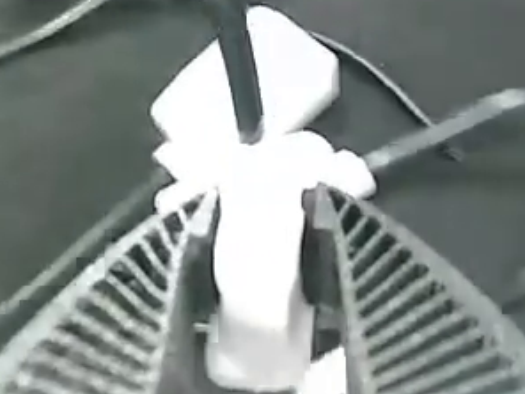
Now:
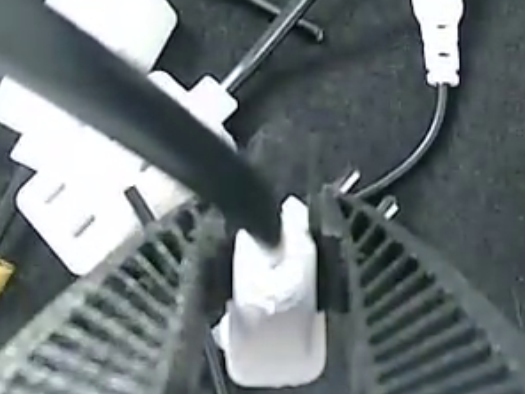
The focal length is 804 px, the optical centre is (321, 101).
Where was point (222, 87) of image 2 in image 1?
[365, 166]
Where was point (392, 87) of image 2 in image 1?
[513, 228]
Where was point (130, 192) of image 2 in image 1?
hidden
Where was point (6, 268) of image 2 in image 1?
hidden
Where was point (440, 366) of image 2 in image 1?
on the gripper
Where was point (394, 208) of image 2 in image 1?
hidden
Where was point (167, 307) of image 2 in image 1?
on the gripper
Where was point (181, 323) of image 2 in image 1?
on the gripper
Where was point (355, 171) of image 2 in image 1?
hidden
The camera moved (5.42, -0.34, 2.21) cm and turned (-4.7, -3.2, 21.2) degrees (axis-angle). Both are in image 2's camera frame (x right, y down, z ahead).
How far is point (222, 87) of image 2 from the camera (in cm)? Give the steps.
Match in image 1: (365, 166)
Lens distortion: small
Without the rotation = (365, 166) rotated by (4.7, 3.2, -21.2) degrees = (418, 73)
Disparity in x = 418 - 222 = 196 px
Pixels from centre = 418 - 321 = 97 px
Depth = (focal length * move right - pixels from centre * move ahead) / disparity = (804 * 5.42 - 97 * 2.21) / 196 = (4357.68 - 214.37) / 196 = 4143.31 / 196 = 21.1 cm
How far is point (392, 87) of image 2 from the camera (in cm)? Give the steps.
Match in image 1: (513, 228)
Lens distortion: small
Without the rotation = (513, 228) rotated by (4.7, 3.2, -21.2) degrees = (580, 77)
Disparity in x = 580 - 392 = 188 px
Pixels from centre = 580 - 321 = 259 px
Depth = (focal length * move right - pixels from centre * move ahead) / disparity = (804 * 5.42 - 259 * 2.21) / 188 = (4357.68 - 572.39) / 188 = 3785.29 / 188 = 20.1 cm
